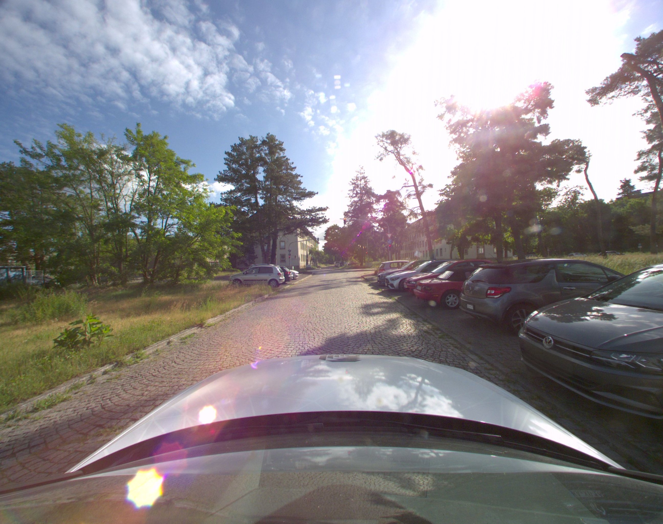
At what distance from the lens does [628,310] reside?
2.64 meters

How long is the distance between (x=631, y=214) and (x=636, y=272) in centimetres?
10956

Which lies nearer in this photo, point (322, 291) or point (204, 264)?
point (322, 291)

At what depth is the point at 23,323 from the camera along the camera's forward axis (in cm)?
711

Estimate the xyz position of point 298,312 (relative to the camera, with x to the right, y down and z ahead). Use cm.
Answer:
(-119, 160, 777)

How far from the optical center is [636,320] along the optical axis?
2397mm

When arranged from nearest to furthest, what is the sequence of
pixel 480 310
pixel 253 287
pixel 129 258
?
pixel 480 310, pixel 253 287, pixel 129 258

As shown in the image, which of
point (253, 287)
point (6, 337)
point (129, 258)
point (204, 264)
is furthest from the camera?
point (129, 258)

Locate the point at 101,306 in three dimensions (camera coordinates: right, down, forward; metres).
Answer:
(-9.44, 1.82, 9.98)

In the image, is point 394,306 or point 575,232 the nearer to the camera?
point 394,306

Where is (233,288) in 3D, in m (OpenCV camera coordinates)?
(-6.32, 1.68, 15.25)

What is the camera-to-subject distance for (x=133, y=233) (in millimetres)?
15500

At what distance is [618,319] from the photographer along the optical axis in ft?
8.19

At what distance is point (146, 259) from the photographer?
16183mm

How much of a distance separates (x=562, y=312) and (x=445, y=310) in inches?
173

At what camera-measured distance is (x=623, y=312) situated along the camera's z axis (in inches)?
102

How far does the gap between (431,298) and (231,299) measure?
817 centimetres

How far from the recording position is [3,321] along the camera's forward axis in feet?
24.5

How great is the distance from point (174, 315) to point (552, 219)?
103 meters

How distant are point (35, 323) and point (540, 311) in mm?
12120

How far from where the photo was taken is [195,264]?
16795 mm

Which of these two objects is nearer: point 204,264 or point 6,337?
point 6,337

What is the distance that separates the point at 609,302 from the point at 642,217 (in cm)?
10811
